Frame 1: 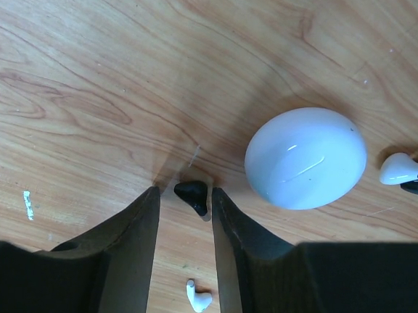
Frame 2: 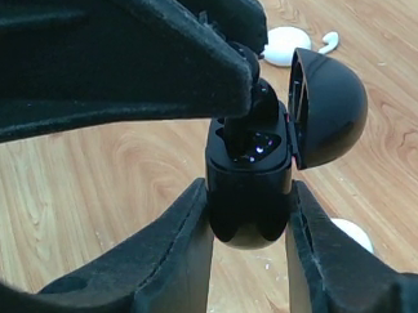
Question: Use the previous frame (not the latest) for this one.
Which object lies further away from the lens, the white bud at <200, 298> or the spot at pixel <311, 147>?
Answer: the white bud at <200, 298>

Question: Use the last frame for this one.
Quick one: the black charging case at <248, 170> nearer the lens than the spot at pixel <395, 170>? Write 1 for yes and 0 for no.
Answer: 1

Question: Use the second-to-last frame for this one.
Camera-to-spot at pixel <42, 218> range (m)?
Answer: 0.164 metres

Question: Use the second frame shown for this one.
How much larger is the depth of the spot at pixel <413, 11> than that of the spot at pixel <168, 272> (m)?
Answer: 0.429 metres

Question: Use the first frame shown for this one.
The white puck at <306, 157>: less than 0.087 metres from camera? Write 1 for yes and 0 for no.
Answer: 0

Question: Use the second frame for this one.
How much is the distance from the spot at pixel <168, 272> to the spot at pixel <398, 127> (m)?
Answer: 0.358 metres

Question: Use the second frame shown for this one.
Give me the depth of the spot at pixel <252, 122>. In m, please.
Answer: 0.115 metres

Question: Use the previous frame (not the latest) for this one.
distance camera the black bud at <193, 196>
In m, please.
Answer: 0.140 metres

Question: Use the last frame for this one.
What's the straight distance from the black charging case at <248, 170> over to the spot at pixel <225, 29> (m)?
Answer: 0.031 metres

